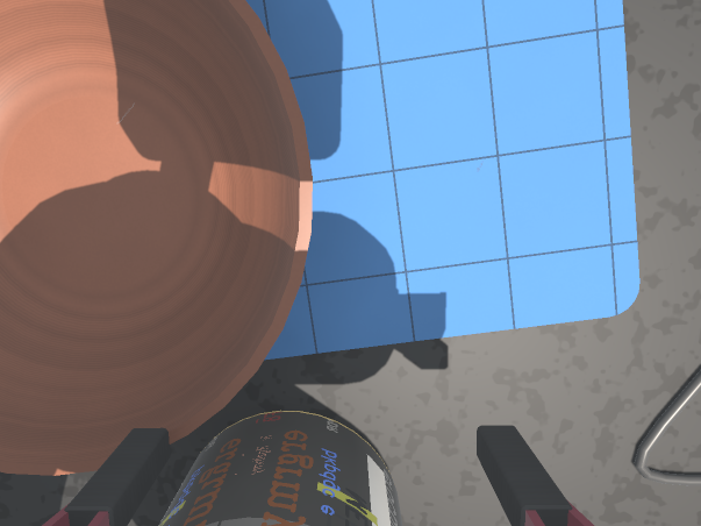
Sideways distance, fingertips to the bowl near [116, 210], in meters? left 0.066
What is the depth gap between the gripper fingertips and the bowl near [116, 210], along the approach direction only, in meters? 0.039
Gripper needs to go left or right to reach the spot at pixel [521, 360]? right
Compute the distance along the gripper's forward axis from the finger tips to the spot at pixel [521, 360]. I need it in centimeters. 4.1
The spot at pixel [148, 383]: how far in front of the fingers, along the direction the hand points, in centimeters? 1.9
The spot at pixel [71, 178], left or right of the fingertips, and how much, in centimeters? left 8.0
